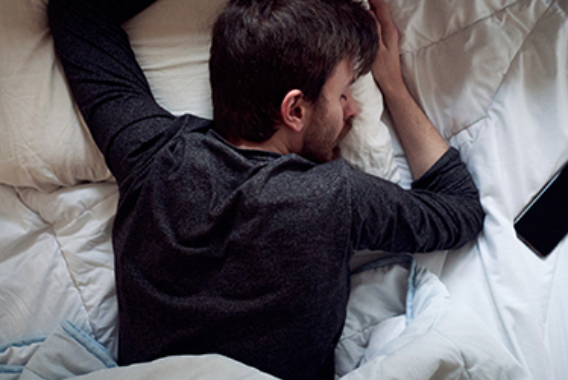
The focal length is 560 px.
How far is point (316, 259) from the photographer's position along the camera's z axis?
0.79 m

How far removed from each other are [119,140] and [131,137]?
0.9 inches

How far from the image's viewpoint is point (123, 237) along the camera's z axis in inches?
33.1

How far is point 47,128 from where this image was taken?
35.3 inches

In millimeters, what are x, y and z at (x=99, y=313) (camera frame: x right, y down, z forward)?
(-306, 205, 918)

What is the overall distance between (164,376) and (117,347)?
20 centimetres

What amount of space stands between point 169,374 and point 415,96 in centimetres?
64

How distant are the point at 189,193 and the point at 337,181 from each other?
0.21m

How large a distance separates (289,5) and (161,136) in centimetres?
28

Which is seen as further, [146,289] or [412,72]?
[412,72]

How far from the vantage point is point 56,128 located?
901 millimetres

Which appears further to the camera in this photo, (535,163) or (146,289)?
(535,163)

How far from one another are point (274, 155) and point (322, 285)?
201mm

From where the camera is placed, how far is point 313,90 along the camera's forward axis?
834 mm

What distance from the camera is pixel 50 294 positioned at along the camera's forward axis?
0.91m

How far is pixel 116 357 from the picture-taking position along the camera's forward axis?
927 mm

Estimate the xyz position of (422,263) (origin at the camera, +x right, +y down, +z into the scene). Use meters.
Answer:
(0.24, 0.13, 0.98)

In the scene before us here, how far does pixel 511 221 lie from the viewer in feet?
3.13

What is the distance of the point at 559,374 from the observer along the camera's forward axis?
0.90 m

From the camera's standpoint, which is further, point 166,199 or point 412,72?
point 412,72

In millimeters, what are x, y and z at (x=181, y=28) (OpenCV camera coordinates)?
(-177, -280, 954)
